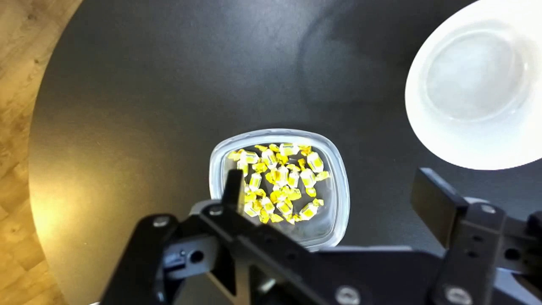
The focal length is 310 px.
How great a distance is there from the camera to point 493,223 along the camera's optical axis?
11.1 centimetres

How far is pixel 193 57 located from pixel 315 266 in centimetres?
38.4

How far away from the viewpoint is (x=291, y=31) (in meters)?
0.38

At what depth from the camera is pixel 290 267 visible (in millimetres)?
81

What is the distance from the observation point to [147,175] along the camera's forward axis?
48.4 cm

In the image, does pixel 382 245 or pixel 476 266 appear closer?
pixel 476 266

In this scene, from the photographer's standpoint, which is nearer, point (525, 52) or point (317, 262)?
point (317, 262)

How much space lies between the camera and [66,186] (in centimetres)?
51.4

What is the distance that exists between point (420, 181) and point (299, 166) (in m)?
0.28

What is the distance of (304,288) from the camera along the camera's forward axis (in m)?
0.07

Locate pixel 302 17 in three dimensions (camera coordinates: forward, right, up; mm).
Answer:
(372, 36, 164)

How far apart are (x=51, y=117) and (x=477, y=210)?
1.809 feet

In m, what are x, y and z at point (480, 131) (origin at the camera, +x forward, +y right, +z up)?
(0.367, 0.246, 0.027)

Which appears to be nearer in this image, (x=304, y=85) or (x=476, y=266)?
(x=476, y=266)

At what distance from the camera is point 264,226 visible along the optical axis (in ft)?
0.33

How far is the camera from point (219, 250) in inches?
4.49

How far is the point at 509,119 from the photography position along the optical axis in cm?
35.6

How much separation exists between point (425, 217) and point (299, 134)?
0.26 meters

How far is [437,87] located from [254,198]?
10.97 inches

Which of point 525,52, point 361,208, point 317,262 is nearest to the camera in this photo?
point 317,262

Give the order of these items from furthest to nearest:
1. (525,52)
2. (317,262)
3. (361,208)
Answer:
(361,208), (525,52), (317,262)

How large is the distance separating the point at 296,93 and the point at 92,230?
423 mm

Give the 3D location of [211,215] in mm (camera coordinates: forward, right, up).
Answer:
(114, -22, -23)
